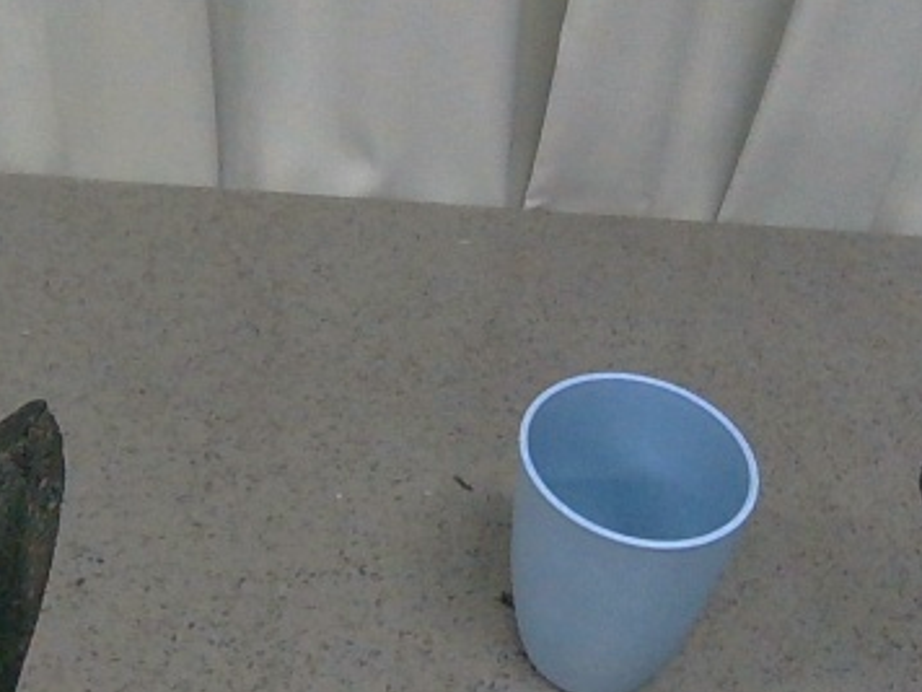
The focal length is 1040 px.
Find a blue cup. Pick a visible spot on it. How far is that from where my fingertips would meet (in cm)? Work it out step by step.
Where the fingertips would meet: pixel (494, 440), depth ≈ 10.2 cm
Blue cup: pixel (635, 501), depth ≈ 40.0 cm
Ahead = object depth − fingertip depth = 40.0 − 10.2 = 29.8 cm
Right of the fingertips ≈ 8.5 cm
Down from the fingertips ≈ 7.8 cm
Total distance = √(ahead² + right² + down²) = √(29.8² + 8.5² + 7.8²) = 32.0 cm
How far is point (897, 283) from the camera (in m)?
0.624
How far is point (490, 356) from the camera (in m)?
0.546
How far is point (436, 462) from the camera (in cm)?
47.7
